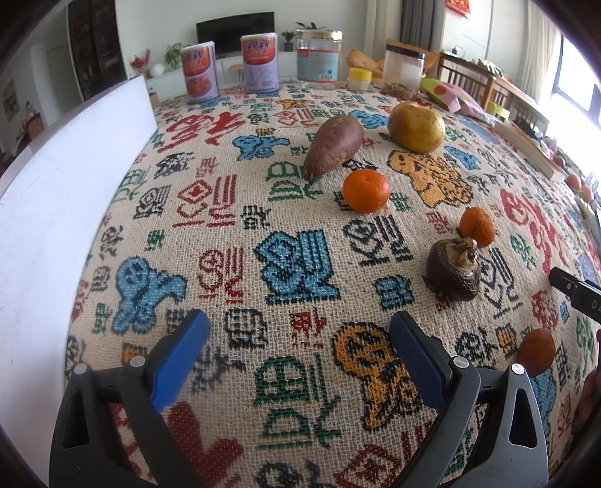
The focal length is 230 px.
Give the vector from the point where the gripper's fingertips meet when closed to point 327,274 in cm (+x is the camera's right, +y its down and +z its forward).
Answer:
(1.7, -2.0, 0.0)

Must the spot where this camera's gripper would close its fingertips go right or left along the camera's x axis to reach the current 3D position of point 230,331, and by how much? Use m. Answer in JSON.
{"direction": "left", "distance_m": 0.034}

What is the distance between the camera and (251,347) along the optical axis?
0.11 meters

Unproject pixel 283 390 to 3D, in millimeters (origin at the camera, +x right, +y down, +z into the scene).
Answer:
(-6, 66, 93)

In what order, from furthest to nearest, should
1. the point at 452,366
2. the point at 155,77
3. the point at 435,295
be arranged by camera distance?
1. the point at 155,77
2. the point at 435,295
3. the point at 452,366

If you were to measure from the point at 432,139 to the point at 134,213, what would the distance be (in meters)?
0.30

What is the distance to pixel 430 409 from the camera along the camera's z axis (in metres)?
0.08

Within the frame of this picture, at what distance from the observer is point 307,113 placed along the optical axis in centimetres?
27.8

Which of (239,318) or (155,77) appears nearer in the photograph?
(239,318)

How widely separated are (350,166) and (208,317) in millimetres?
167

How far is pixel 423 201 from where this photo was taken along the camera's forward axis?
0.17 m

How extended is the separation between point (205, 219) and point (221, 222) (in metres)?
0.01

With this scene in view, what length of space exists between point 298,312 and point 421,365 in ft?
0.22

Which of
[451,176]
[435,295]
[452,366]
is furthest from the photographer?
[451,176]

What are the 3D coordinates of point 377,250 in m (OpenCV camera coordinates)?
(0.050, 0.001, 0.140)

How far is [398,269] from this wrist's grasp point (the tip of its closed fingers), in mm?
66

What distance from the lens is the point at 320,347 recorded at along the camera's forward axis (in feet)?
0.35

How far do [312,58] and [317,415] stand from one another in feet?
1.56

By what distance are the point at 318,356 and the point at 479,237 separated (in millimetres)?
139

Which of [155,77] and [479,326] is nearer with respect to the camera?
[479,326]

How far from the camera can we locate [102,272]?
128mm

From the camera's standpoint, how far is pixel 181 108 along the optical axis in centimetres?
33.7

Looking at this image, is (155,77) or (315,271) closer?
(315,271)

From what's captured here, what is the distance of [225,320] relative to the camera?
0.11m

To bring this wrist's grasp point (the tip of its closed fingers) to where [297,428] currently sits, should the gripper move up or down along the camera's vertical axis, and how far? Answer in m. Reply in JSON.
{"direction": "down", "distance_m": 0.047}

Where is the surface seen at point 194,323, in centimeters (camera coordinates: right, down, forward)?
(-4.7, 3.4, 9.5)

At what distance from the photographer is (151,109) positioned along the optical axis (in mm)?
249
